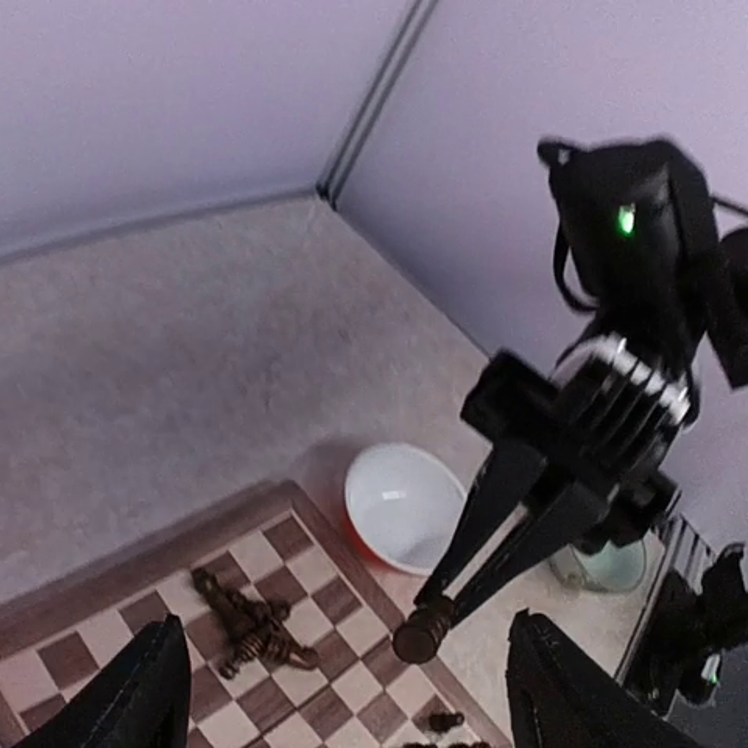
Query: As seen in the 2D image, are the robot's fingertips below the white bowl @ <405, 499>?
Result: yes
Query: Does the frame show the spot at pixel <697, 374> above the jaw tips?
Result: yes
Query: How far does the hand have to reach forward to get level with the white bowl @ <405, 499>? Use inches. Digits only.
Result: 12.1
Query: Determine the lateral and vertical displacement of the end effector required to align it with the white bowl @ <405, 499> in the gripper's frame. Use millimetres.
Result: right 57, then down 214
